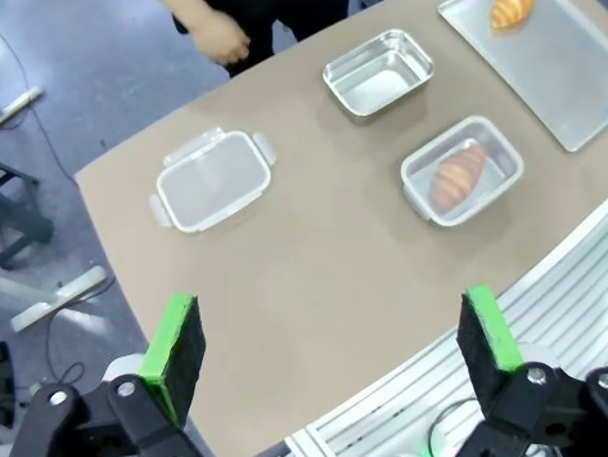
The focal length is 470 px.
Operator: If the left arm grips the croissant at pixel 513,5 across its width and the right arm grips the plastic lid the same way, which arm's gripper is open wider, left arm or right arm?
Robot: Right arm
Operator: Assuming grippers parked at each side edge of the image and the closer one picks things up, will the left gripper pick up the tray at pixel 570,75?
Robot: No
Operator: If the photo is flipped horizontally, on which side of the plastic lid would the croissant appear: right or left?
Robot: Left
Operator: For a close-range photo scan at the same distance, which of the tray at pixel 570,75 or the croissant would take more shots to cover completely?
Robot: The tray
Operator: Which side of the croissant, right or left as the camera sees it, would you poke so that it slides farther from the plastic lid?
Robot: Left
